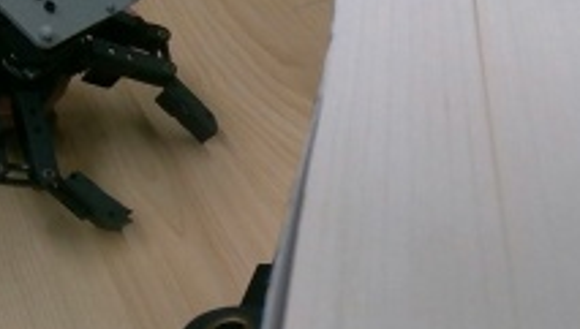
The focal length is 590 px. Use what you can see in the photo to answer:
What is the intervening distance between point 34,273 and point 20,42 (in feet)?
0.40

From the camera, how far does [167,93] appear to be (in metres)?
0.39

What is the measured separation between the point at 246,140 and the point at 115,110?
0.313ft

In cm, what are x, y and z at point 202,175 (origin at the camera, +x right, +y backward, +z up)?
(-5.1, -37.8, -0.7)

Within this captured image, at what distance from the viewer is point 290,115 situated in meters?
0.41

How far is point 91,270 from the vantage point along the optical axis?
0.34 metres

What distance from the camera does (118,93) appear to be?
0.43 m

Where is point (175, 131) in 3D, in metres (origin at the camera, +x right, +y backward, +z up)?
(-0.072, -0.406, 0.021)

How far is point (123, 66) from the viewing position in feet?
1.20

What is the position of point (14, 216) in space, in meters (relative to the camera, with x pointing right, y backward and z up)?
(-0.154, -0.367, -0.030)

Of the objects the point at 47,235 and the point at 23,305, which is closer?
the point at 23,305

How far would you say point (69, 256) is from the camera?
344 mm

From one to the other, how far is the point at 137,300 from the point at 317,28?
255 mm

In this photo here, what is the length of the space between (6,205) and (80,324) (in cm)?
10.0

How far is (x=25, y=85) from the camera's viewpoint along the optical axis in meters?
0.33

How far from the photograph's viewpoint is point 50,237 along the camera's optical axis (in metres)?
0.35

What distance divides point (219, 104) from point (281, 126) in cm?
4.9

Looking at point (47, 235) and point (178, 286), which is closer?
point (178, 286)

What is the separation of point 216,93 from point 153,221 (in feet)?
0.37

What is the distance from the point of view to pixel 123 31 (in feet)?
1.21
